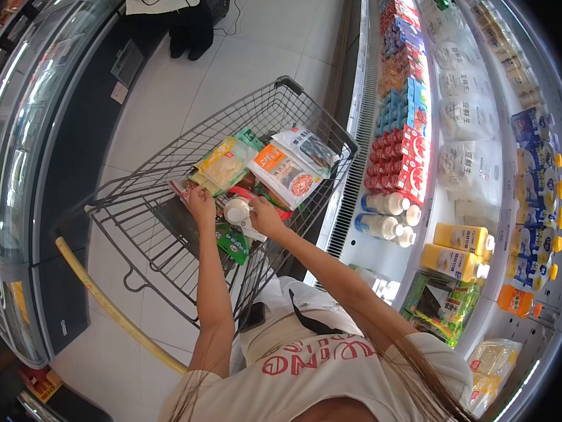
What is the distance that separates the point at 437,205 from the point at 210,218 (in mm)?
740

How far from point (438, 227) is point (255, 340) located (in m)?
0.667

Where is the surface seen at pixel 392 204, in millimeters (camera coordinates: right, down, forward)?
(396, -23, 695)

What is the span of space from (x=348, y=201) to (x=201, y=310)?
0.754m

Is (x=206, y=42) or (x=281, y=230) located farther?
(x=206, y=42)

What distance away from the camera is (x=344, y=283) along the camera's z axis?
380 millimetres

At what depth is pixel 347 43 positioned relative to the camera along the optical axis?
1.154 m

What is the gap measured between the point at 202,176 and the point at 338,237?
24.32 inches

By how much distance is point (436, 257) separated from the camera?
0.541 meters

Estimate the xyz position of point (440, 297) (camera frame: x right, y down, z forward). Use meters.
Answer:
(0.496, 0.256, 0.485)

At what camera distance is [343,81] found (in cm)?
116.3

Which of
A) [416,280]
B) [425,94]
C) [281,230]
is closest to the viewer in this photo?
[281,230]

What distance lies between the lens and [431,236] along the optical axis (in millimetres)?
621

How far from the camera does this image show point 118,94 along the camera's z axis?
970 mm

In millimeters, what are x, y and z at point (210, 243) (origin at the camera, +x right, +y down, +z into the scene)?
(-159, 74, 469)

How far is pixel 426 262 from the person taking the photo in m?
0.575

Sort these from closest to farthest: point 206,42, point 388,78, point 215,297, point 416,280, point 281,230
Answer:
point 215,297, point 281,230, point 416,280, point 388,78, point 206,42

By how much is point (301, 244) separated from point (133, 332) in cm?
42.6

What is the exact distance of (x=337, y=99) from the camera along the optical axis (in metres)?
1.194

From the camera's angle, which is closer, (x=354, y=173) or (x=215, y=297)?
(x=215, y=297)

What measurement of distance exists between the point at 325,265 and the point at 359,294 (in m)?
0.090

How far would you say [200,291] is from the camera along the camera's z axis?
41.3cm
